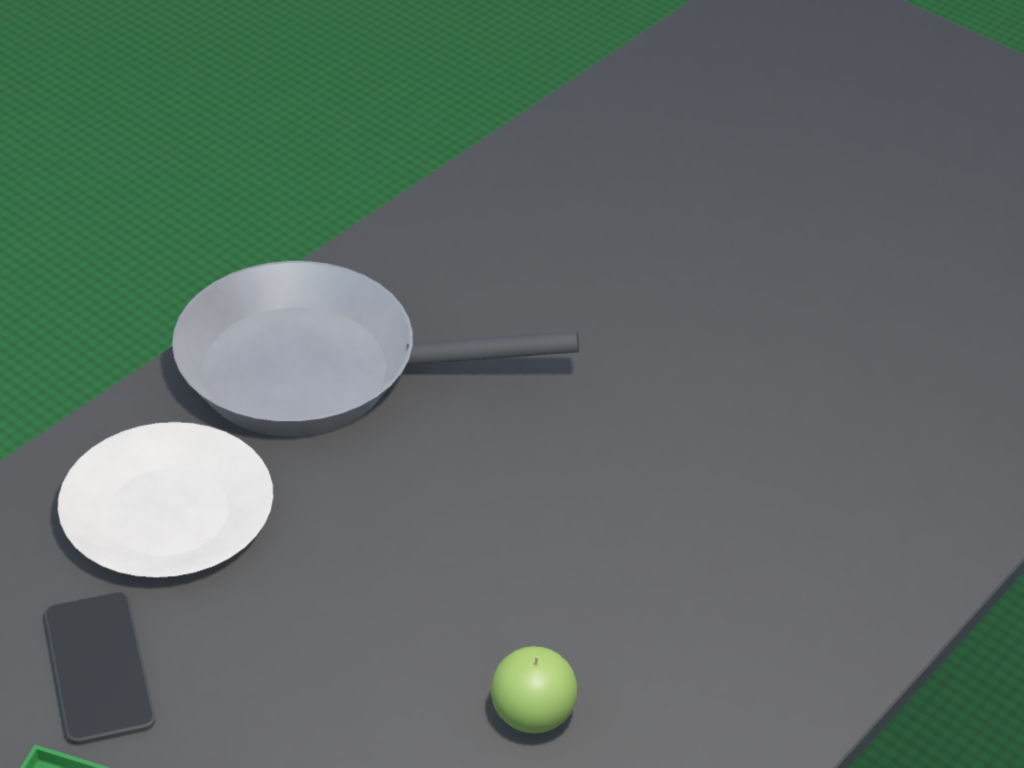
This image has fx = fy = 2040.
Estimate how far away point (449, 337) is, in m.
2.124
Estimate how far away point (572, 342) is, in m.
2.021
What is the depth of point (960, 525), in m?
1.958
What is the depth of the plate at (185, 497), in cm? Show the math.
Physical size ≈ 19.9 cm
Edge pixels: (58, 505), (272, 493)
Size in pixels = sqrt((272 - 58)^2 + (505 - 493)^2) = 214 px
Depth = focal length * physical size / size in pixels = 2040 * 19.9 / 214 = 189.7 cm
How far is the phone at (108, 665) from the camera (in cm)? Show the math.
Physical size ≈ 7.4 cm
Edge pixels: (56, 676), (142, 659)
Size in pixels = sqrt((142 - 56)^2 + (676 - 659)^2) = 88 px
Depth = focal length * physical size / size in pixels = 2040 * 7.4 / 88 = 171.5 cm
